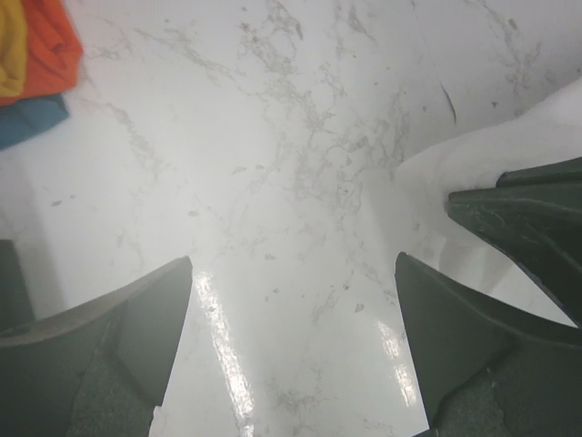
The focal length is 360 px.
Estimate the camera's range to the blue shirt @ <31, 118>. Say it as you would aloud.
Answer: Three hundred thirteen millimetres
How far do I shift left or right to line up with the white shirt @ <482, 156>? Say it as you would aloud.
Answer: Eighty-two millimetres right
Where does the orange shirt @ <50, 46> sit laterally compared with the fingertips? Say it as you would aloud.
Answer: Two hundred eighteen millimetres left
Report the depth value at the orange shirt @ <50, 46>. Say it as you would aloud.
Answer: Three hundred sixteen millimetres
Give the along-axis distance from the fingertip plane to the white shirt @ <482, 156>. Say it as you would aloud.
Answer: Thirty-eight millimetres
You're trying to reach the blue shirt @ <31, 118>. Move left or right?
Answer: Left
